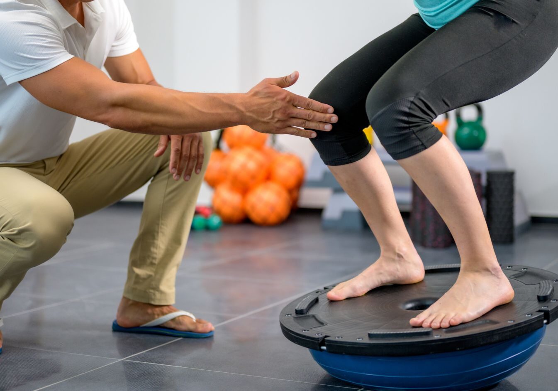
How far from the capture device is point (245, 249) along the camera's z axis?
3.38m

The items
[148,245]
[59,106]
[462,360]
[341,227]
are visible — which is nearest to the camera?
[462,360]

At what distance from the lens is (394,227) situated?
161 cm

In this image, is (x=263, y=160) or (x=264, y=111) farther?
(x=263, y=160)

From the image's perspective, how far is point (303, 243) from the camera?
350cm

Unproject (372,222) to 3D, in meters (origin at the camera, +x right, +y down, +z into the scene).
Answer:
(0.23, 0.07, 1.62)

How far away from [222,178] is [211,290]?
191 centimetres

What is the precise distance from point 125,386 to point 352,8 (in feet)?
11.5

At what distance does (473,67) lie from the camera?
1.30m

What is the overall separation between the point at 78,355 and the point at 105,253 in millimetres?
1648

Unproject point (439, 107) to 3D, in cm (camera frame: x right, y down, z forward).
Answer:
(32, -17, 131)

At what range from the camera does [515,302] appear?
4.50 ft

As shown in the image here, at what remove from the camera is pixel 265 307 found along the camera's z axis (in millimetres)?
2193

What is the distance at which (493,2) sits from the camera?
52.7 inches

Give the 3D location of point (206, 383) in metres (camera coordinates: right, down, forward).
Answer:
(-0.16, 0.43, 1.49)

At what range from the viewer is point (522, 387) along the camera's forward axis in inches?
55.2

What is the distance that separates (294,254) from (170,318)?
137 cm

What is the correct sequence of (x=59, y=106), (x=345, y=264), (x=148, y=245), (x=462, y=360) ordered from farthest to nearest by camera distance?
(x=345, y=264) → (x=148, y=245) → (x=59, y=106) → (x=462, y=360)

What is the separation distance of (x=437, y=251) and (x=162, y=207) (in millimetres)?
1734

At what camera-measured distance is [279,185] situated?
167 inches

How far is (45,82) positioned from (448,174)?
906 mm

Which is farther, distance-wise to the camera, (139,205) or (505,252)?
(139,205)
